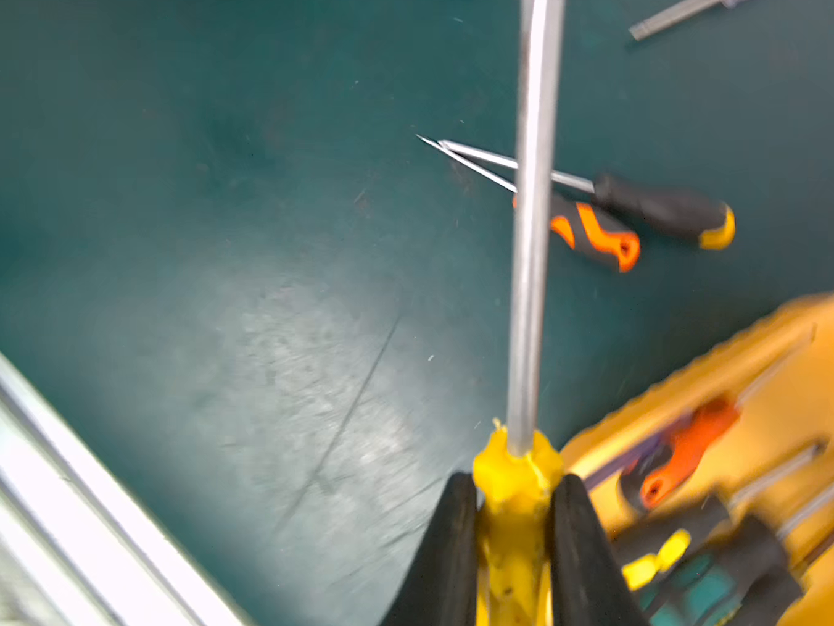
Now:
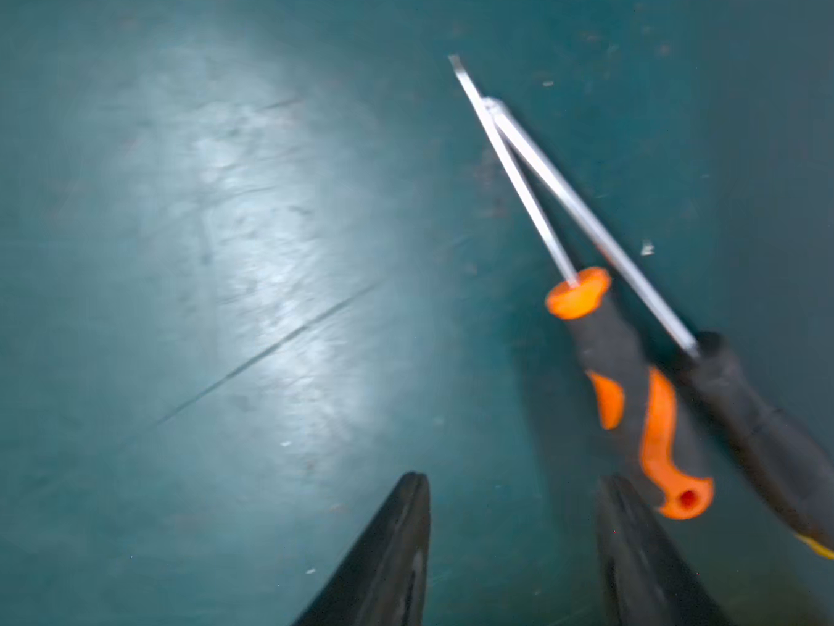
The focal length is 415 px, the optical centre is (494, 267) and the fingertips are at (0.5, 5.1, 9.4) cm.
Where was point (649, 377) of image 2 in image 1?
[576, 207]
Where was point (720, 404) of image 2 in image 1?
[614, 200]
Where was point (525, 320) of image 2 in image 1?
[510, 225]
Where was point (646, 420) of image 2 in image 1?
[578, 220]
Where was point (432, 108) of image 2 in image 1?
[417, 161]
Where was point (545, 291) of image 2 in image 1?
[510, 204]
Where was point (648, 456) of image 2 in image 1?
[593, 240]
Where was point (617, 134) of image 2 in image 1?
[504, 121]
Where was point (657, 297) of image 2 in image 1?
[563, 174]
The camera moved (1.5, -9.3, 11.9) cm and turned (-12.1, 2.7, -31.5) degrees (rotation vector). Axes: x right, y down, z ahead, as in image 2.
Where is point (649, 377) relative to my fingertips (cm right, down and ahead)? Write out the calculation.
In image 1: (576, 207)
Lens distortion: small
Without the rotation = (576, 207) rotated by (12.1, -2.7, 31.5) degrees = (603, 168)
Parallax in y = 168 − 377 = -209 px
Pixels from centre = 168 − 267 = -99 px
Depth = (focal length × move down − pixels from centre × move ahead) ÷ parallax = (415 × (-9.3) − (-99) × 11.9) ÷ (-209) = (-3859.5 − (-1178.1)) ÷ (-209) = -2681.4 ÷ (-209) = 12.8 cm
Right of the camera ≈ 4.8 cm
Down from the camera ≈ 3.2 cm
Offset = (right, down, depth) − fingertips = (4.8, 3.2, 12.8) − (0.5, 5.1, 9.4) = (4.3, -1.9, 3.4) cm
Between the fingers? no
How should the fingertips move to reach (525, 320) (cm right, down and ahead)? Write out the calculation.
In image 1: (510, 225)
Lens distortion: small
Without the rotation = (510, 225) rotated by (12.1, -2.7, 31.5) degrees = (536, 148)
Parallax in y = 148 − 320 = -172 px
Pixels from centre = 148 − 267 = -119 px
Depth = (focal length × move down − pixels from centre × move ahead) ÷ parallax = (415 × (-9.3) − (-119) × 11.9) ÷ (-172) = (-3859.5 − (-1416.1)) ÷ (-172) = -2443.4 ÷ (-172) = 14.2 cm
Right of the camera = (x − centre x) × depth ÷ focal length = (525 − 494) × 14.2 ÷ 415 = 1.1 cm
Down from the camera = (y − centre y) × depth ÷ focal length = (320 − 267) × 14.2 ÷ 415 = 1.8 cm
Offset = (right, down, depth) − fingertips = (1.1, 1.8, 14.2) − (0.5, 5.1, 9.4) = (0.6, -3.3, 4.8) cm
Between the fingers? no
